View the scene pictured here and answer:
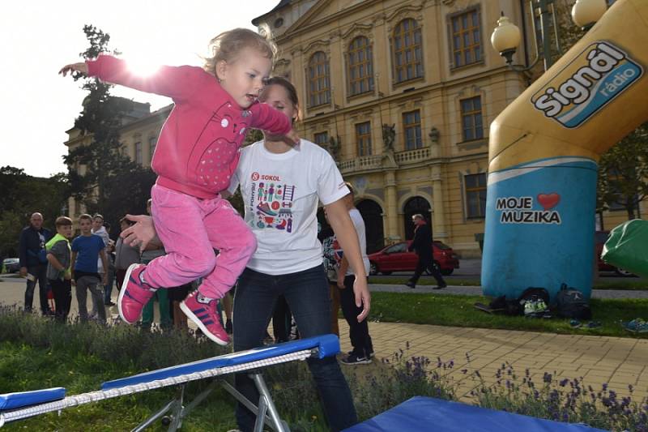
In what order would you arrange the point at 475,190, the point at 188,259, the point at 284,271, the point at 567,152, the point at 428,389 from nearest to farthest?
1. the point at 188,259
2. the point at 284,271
3. the point at 428,389
4. the point at 567,152
5. the point at 475,190

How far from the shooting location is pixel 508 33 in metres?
9.16

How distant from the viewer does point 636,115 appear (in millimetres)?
7730

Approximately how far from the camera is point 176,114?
7.16ft

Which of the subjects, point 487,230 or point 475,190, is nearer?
point 487,230

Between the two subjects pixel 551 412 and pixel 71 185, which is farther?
pixel 71 185

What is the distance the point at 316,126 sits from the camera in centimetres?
3328

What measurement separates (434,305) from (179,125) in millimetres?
8403

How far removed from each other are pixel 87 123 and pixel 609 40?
41798 millimetres

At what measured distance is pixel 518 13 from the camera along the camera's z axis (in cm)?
2577

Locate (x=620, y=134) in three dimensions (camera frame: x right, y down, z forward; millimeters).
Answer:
(4880, -1345, 7992)

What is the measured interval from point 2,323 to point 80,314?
112 cm

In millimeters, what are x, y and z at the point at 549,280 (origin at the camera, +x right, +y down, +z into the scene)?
(3674, 1042, 7918)

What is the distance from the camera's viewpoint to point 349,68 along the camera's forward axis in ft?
104

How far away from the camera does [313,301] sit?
254 cm

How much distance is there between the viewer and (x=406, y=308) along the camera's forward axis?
9531 mm

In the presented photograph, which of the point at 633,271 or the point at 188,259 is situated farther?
the point at 633,271

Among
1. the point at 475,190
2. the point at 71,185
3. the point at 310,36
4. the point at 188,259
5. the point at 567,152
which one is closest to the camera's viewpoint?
the point at 188,259

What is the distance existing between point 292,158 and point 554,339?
542 centimetres

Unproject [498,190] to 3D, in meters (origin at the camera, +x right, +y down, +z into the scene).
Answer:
(3.05, -0.45, 8.50)

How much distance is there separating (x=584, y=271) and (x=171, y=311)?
678cm

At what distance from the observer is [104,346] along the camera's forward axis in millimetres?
5855

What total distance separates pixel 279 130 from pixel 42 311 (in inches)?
360
